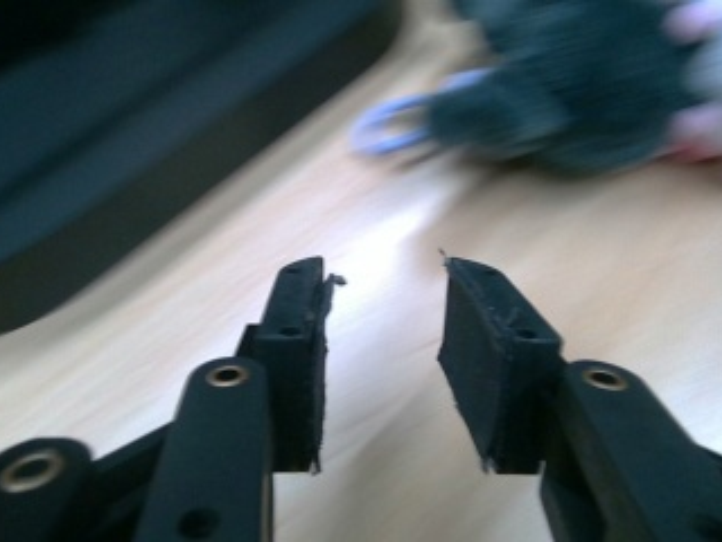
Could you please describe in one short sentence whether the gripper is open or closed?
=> The gripper is open, with a gap between its jaws.
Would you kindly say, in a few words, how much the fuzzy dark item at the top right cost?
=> Sorry, the photo can't tell.
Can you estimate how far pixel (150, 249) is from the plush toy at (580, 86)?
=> about 152 mm
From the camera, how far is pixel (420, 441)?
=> about 132 mm
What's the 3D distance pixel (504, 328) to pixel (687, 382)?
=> about 90 mm
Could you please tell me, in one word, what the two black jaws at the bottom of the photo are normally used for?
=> Gripping
